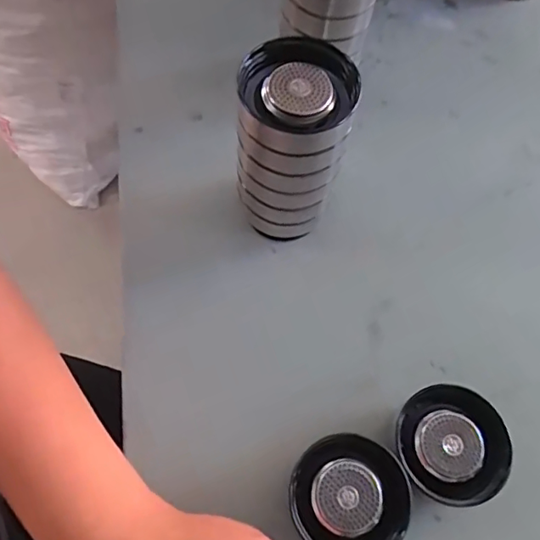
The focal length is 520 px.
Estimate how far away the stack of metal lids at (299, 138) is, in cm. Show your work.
Edges: (298, 37), (298, 238)
True size ≈ 13.1 cm
Apparent size = 238 − 37 = 201 px
Depth = focal length × true size / apparent size = 520 × 13.1 / 201 = 33.9 cm
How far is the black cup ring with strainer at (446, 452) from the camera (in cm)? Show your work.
Edges: (452, 384), (452, 506)
True size ≈ 7.6 cm
Apparent size = 506 − 384 = 122 px
Depth = focal length × true size / apparent size = 520 × 7.6 / 122 = 32.4 cm
